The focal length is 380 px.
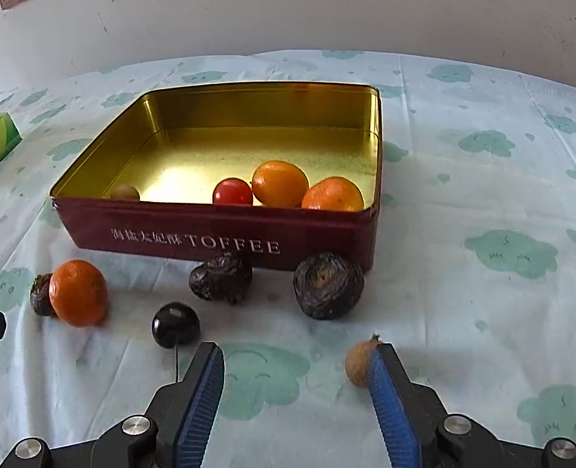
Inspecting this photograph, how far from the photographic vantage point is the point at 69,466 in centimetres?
6.1

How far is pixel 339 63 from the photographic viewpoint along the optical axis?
19.00 inches

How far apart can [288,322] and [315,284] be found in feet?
0.095

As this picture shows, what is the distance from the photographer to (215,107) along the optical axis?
36.4cm

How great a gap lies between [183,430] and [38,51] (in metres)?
1.039

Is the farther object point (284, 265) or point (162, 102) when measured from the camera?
point (162, 102)

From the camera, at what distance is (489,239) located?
0.240m

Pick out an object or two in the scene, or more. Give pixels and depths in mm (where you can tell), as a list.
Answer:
- small tan fruit (358, 362)
- red tomato (232, 192): 254 mm
- glossy black cherry (175, 323): 194 mm
- small brownish fruit (126, 192)

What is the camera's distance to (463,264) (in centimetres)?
22.8

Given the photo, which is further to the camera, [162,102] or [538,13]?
[538,13]

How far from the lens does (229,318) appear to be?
0.708 ft

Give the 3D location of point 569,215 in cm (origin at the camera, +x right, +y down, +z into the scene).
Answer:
(23.3, -1.9, 25.1)

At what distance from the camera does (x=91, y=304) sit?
204 mm

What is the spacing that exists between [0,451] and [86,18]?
84.4 centimetres

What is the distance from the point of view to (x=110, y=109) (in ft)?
1.521

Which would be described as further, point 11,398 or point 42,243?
point 42,243

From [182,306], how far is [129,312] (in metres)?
0.049

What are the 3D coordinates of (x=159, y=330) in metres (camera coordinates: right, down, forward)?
(-0.070, 0.052, 0.194)
